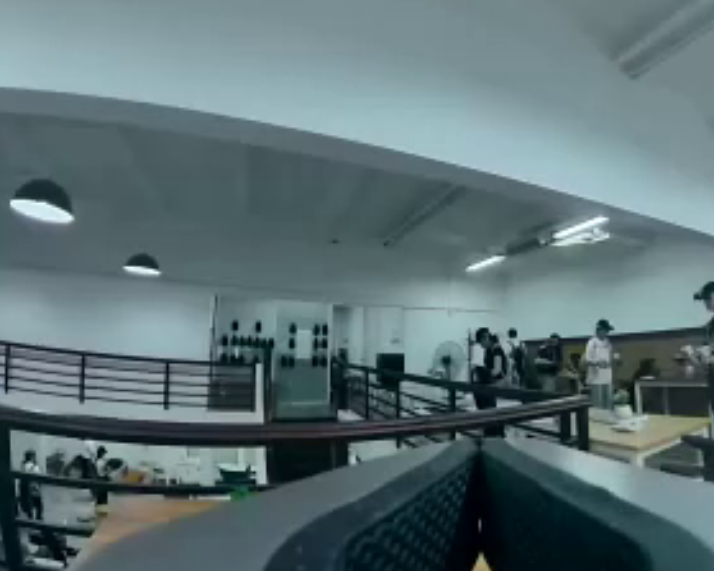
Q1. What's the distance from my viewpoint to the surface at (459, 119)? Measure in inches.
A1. Roughly 68.7 in.

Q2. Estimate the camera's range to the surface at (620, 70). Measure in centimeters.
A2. Roughly 222.4 cm.

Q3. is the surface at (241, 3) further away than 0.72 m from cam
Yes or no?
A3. yes

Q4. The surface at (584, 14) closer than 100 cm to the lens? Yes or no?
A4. no

